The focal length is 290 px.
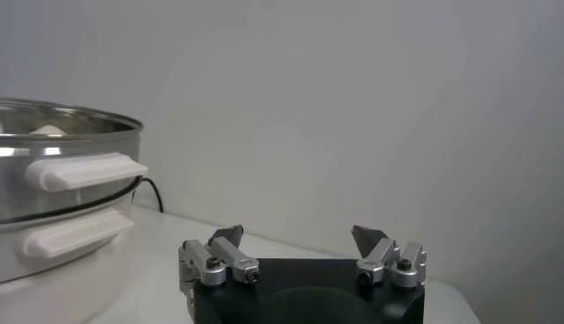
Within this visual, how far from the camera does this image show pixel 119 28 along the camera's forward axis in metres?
0.597

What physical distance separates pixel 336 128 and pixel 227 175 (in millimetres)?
239

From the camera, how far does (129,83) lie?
0.612 metres

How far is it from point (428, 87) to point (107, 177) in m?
0.484

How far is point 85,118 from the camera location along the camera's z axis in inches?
17.53

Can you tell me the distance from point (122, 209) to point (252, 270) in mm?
257

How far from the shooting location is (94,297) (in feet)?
1.064

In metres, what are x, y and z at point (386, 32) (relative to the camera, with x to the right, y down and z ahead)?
(0.171, -0.222, 0.486)

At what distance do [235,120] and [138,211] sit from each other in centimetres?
30.1

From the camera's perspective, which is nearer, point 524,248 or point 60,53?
point 524,248

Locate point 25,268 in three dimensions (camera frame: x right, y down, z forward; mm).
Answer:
(-228, 92, 252)

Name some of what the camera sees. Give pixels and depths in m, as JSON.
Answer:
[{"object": "steamer", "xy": [53, 158], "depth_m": 0.245}]

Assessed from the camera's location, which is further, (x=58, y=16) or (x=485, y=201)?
(x=58, y=16)

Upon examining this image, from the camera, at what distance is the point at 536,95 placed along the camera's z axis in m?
0.455

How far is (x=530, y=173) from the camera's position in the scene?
18.77 inches

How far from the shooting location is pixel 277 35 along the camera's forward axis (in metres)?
0.527

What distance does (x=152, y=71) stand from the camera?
59.6cm
